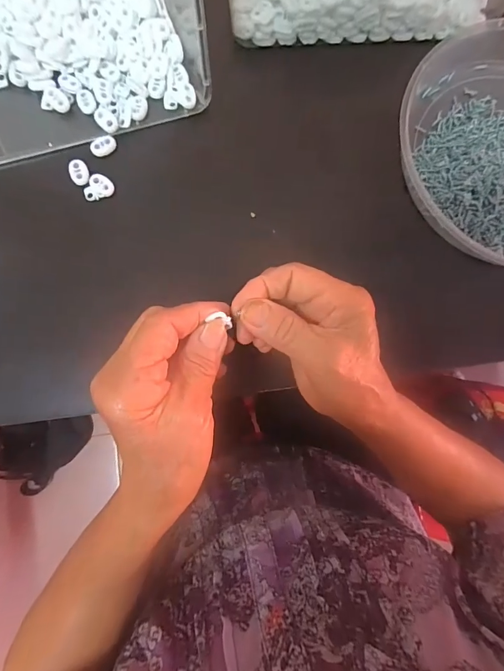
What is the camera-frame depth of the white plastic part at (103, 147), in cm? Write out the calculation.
Opposite edges: (89, 146), (117, 146)
Physical span across the line of sight ≈ 2.4 cm
Apparent span = 117 - 89 = 28 px
Focal length ≈ 370 px
Distance = focal length × physical span / apparent span = 370 × 2.4 / 28 = 31.7 cm
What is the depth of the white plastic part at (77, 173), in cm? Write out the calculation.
Opposite edges: (79, 159), (79, 186)
Physical span across the line of sight ≈ 2.4 cm
Apparent span = 186 - 159 = 27 px
Distance = focal length × physical span / apparent span = 370 × 2.4 / 27 = 32.9 cm
